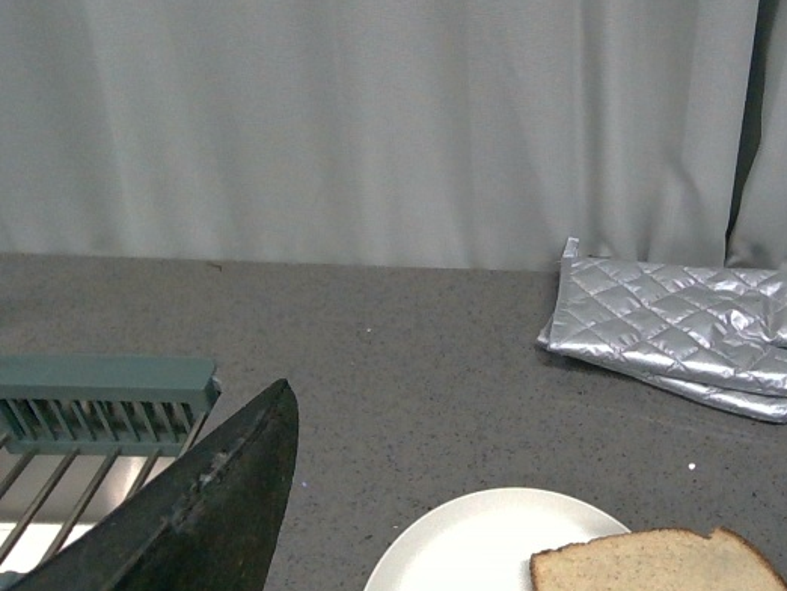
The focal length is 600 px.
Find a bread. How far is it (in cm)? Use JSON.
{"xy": [664, 588], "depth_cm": 32.6}
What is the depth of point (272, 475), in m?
0.087
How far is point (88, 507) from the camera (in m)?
0.419
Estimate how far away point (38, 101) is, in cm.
56.4
